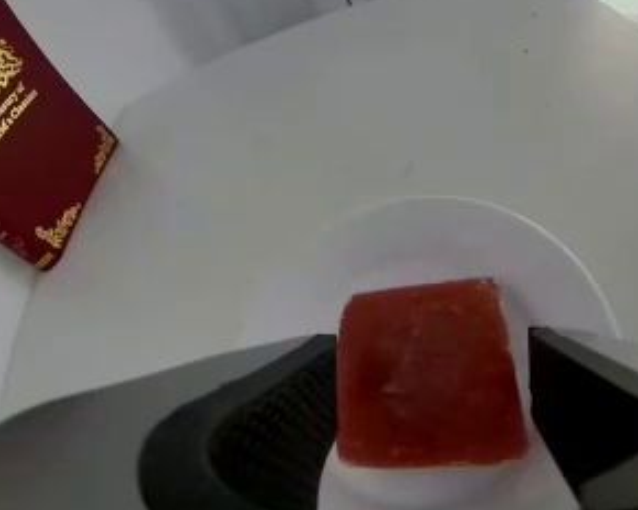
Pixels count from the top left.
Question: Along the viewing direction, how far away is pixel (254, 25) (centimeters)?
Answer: 80.4cm

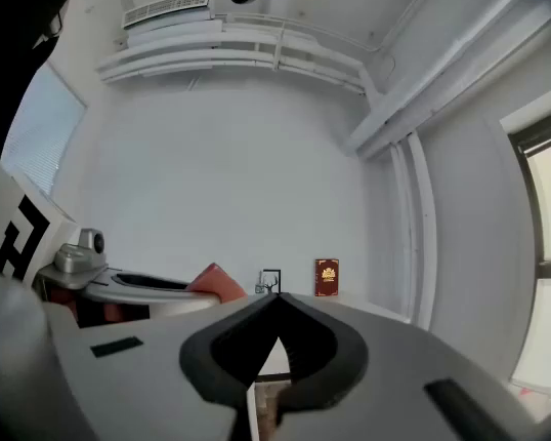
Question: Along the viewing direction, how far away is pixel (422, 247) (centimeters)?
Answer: 78.5cm

